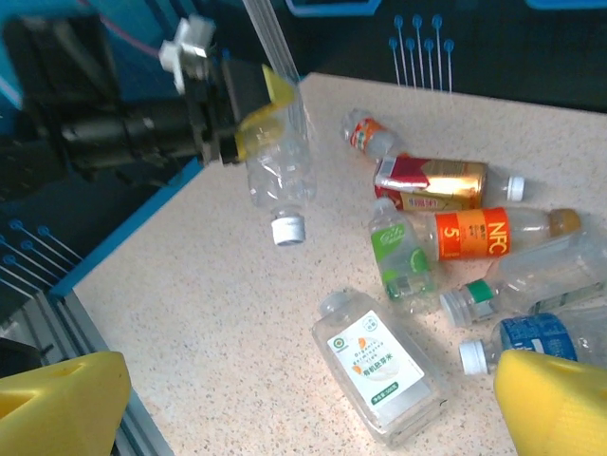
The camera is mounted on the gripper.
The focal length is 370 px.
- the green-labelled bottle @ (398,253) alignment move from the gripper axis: Right 10.5 centimetres; down 13.8 centimetres
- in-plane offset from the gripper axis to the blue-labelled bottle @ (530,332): Right 19.5 centimetres; down 15.0 centimetres
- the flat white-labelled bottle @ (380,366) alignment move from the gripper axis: Right 7.2 centimetres; down 20.5 centimetres
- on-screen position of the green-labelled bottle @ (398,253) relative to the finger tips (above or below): Above
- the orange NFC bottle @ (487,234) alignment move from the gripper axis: Right 19.9 centimetres; down 11.0 centimetres
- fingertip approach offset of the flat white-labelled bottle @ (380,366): 19.8 centimetres
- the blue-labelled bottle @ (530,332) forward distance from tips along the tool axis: 18.3 centimetres
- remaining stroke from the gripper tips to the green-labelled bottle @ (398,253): 30.3 centimetres
